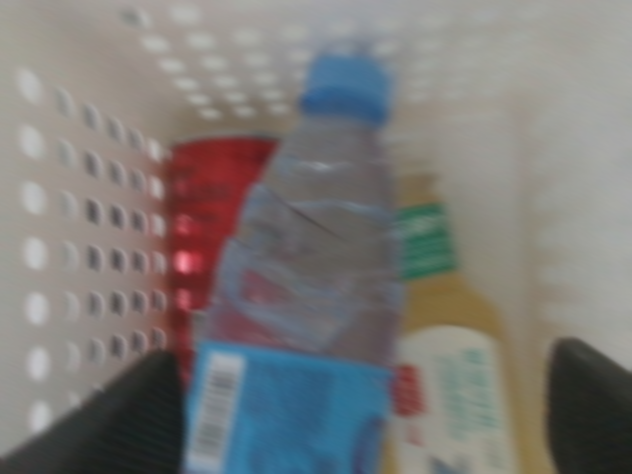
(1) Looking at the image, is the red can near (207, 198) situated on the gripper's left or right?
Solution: Left.
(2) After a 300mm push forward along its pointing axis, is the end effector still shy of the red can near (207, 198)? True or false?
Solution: False.
